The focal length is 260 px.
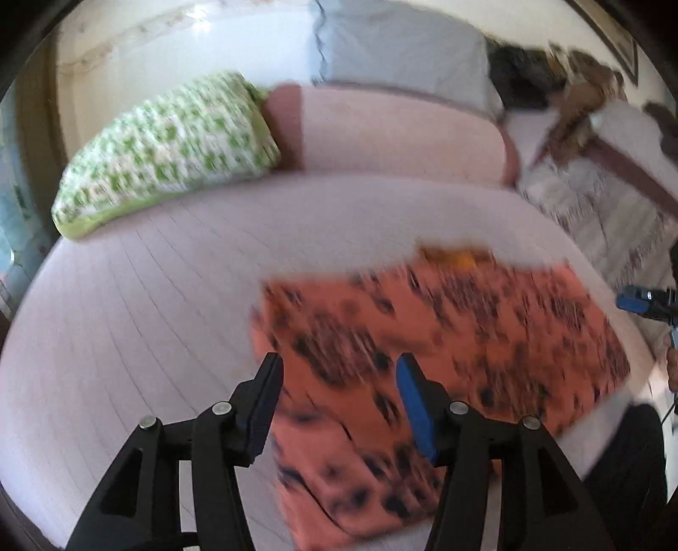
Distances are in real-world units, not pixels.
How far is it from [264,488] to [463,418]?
0.156m

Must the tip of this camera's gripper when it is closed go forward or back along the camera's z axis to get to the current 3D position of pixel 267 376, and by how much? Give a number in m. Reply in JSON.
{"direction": "back", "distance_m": 0.033}

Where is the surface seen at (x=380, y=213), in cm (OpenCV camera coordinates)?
(7.4, -13.5, 44.1)

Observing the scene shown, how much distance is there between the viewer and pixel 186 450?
0.062 metres

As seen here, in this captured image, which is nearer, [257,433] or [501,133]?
[257,433]

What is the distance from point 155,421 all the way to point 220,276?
23.9cm

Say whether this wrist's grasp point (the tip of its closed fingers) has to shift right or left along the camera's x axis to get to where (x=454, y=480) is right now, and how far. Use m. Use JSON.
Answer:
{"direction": "right", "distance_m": 0.029}

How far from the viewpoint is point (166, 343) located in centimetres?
21.2

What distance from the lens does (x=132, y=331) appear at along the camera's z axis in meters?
0.210

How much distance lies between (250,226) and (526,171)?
86.9 centimetres

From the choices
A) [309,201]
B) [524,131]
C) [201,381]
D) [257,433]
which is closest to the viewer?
[257,433]

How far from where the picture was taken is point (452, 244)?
409 millimetres

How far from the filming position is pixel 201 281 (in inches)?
10.68

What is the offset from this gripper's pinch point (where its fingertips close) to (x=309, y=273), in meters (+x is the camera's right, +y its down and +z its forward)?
(-0.035, -0.055, 0.178)

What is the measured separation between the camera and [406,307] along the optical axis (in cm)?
26.3

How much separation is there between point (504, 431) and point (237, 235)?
14.03 inches

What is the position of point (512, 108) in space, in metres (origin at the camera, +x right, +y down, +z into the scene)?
(0.619, -0.650, 0.597)

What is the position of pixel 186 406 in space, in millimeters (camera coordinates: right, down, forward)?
(-129, 98, 177)

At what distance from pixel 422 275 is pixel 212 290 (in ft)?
0.802

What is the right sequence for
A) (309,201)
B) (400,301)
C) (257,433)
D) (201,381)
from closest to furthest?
(257,433), (201,381), (400,301), (309,201)

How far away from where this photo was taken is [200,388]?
0.624ft

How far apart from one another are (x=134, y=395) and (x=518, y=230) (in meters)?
0.739

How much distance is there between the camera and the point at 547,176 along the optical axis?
583 mm

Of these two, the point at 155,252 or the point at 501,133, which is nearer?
the point at 155,252

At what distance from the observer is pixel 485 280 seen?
30.9cm

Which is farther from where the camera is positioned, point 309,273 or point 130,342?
point 309,273

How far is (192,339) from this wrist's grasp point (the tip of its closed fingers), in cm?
17.0
